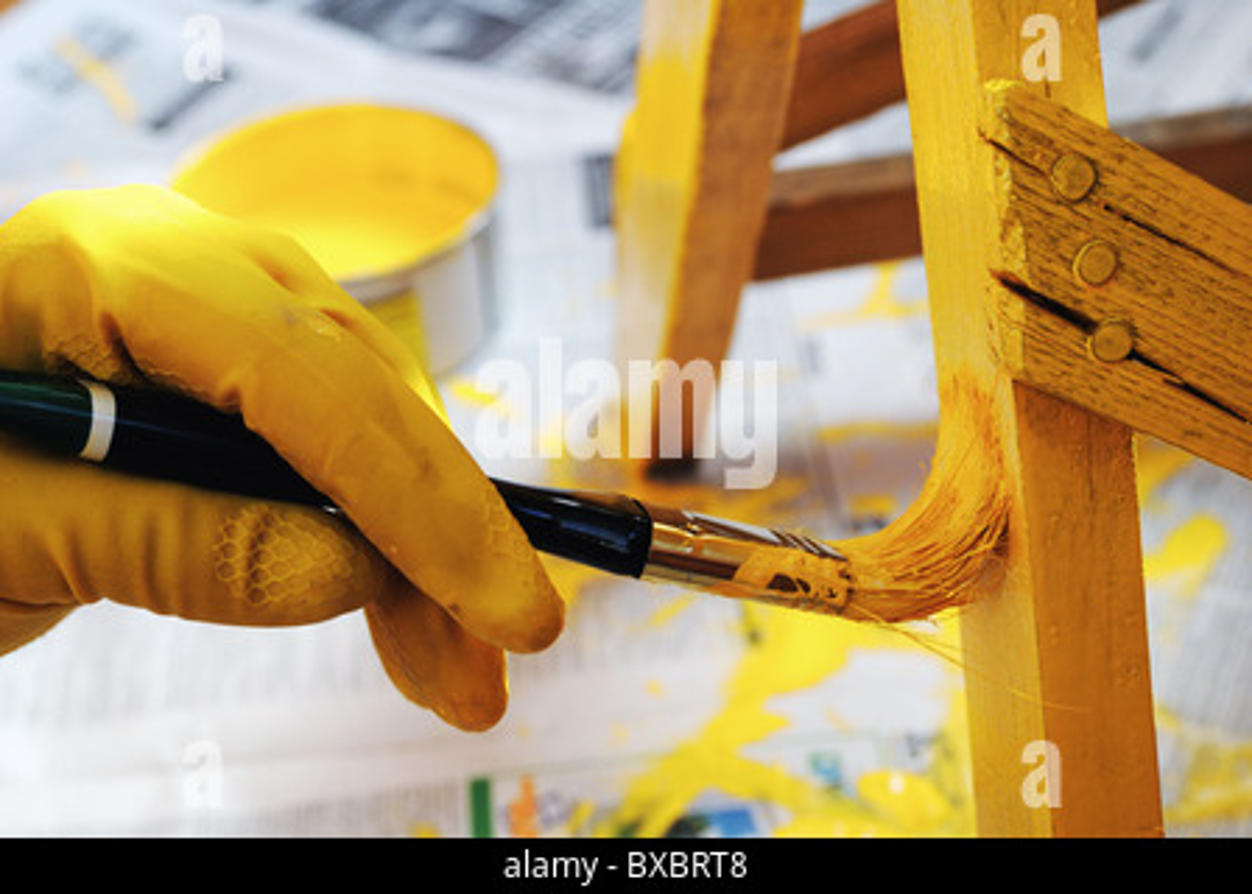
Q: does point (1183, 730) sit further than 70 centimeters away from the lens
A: Nope
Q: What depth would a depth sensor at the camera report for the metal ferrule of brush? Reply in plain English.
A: That's 37.6 centimeters.
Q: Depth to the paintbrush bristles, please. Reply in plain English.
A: Approximately 38.6 centimeters.
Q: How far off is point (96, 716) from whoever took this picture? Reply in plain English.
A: Around 54.0 centimeters.
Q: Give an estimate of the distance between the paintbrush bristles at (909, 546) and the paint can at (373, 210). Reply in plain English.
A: About 33.9 centimeters.
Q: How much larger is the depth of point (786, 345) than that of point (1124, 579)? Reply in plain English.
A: Close to 27.6 centimeters.
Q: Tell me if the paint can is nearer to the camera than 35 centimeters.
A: Nope
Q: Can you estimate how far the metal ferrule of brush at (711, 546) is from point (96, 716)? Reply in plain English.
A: That's roughly 23.6 centimeters.
